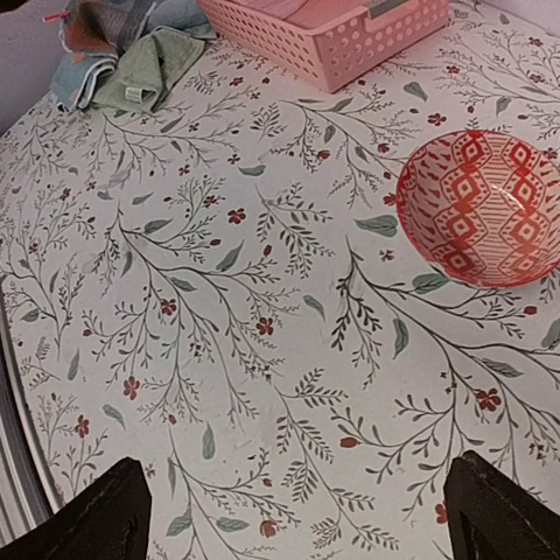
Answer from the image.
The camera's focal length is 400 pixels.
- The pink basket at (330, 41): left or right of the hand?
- right
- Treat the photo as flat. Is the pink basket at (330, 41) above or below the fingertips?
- above
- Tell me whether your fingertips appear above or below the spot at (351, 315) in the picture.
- below
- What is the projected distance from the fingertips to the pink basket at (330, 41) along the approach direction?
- 12.2 inches
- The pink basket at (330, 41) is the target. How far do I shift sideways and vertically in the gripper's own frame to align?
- right 1.4 inches and up 5.7 inches
